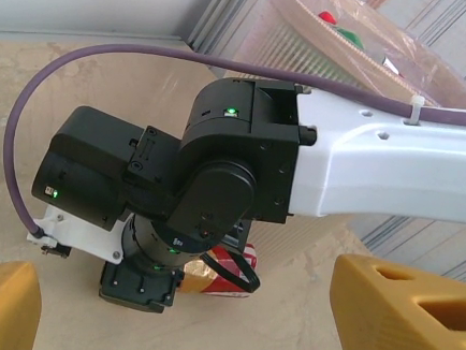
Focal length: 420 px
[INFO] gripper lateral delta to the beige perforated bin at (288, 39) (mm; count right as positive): +96
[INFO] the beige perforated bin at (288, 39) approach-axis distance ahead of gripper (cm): 30.5
